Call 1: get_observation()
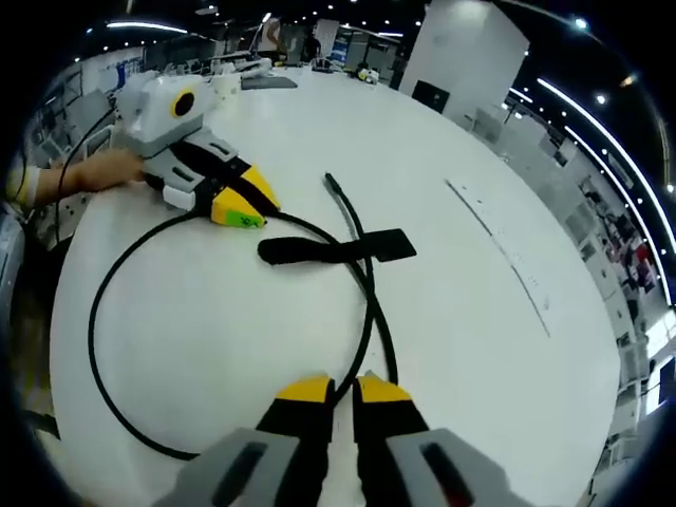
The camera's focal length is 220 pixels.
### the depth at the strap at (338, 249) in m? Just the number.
0.186

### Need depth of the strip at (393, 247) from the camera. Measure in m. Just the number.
0.208

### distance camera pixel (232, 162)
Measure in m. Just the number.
0.177

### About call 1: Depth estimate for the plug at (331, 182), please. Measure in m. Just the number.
0.239

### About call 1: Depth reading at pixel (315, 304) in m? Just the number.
0.159

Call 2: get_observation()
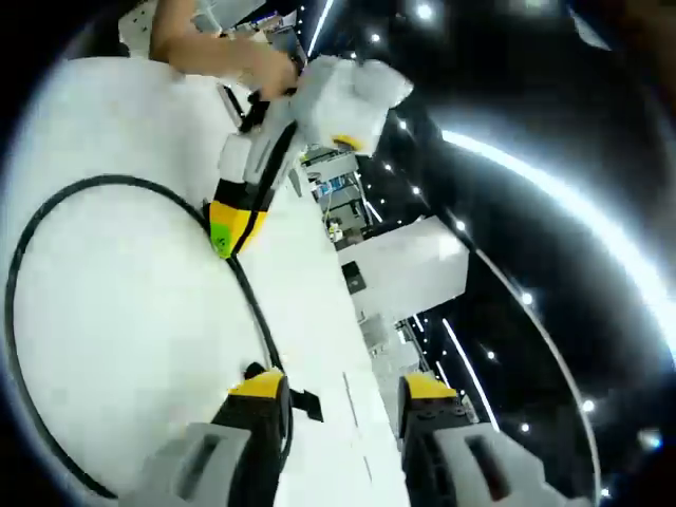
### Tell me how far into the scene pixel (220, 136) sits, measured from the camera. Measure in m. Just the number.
0.214

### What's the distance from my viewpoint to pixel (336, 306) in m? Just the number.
0.645

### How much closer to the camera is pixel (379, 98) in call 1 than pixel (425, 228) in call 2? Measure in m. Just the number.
2.962

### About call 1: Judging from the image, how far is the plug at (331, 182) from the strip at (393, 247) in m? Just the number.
0.103

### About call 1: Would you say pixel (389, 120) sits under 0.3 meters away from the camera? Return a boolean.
false

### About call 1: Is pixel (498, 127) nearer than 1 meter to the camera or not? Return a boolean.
false

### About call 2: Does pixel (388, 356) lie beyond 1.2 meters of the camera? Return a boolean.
true

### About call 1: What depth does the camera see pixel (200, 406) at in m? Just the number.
0.099

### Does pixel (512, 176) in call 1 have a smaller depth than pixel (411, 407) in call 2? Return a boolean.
false

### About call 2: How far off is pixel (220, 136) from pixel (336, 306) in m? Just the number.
0.531

